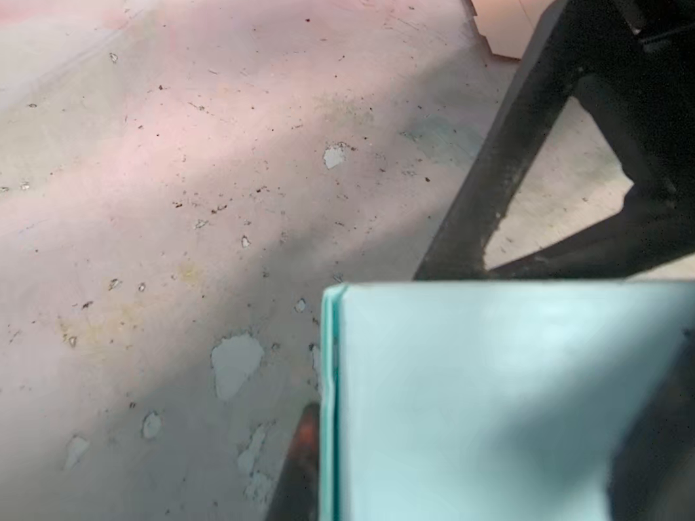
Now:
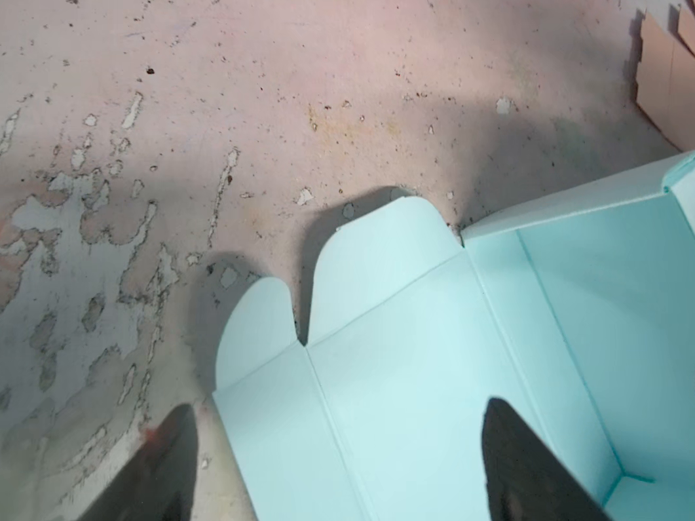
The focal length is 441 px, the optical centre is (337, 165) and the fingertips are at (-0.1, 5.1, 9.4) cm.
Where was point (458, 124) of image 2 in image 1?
[280, 212]
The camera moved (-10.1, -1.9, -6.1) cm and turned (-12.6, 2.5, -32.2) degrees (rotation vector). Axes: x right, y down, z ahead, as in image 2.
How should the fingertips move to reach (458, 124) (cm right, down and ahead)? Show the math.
Same point in image 1: (280, 212)
Lens distortion: small
Without the rotation = (280, 212) rotated by (12.6, -2.5, 32.2) degrees = (271, 76)
Shift in x = 271 - 458 = -187 px
Pixels from centre = 271 - 337 = -66 px
Depth = (focal length * move right - pixels from centre * move ahead) / shift = (441 * (-10.1) - (-66) * (-6.1)) / (-187) = (-4454.1 - 402.6) / (-187) = -4856.7 / (-187) = 26.0 cm
Right of the camera: about 7.1 cm
Down from the camera: about -2.2 cm
Offset = (right, down, depth) - fingertips = (7.1, -2.2, 26.0) - (-0.1, 5.1, 9.4) = (7.2, -7.3, 16.6) cm
If I closed now, would that point be between the fingertips? no
